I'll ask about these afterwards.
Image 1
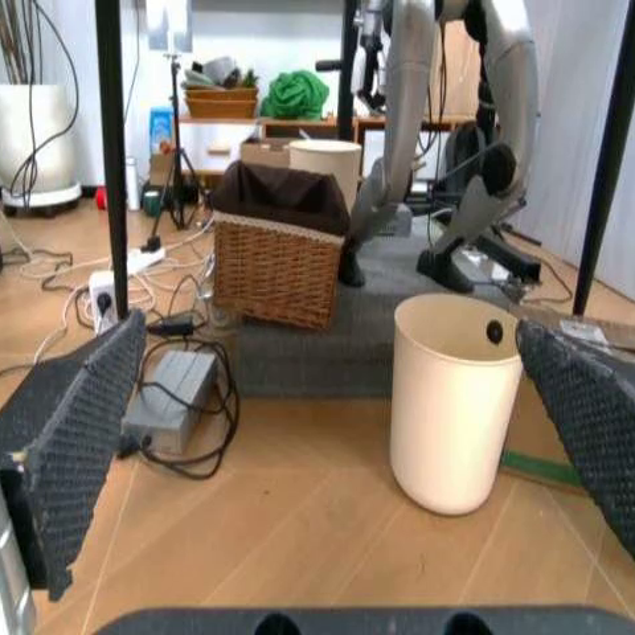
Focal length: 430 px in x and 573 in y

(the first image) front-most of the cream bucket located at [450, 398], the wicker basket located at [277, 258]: The cream bucket
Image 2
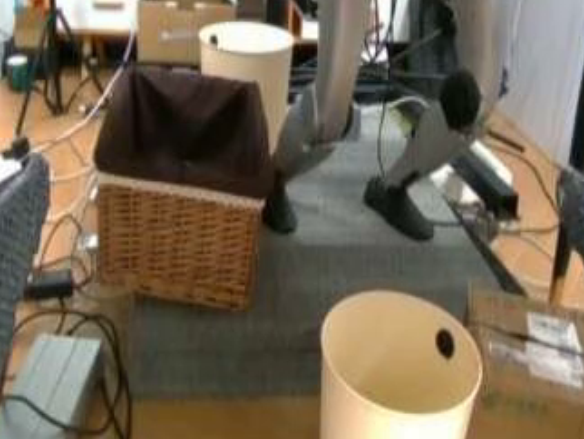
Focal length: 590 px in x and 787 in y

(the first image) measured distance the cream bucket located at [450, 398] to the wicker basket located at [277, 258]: 481mm
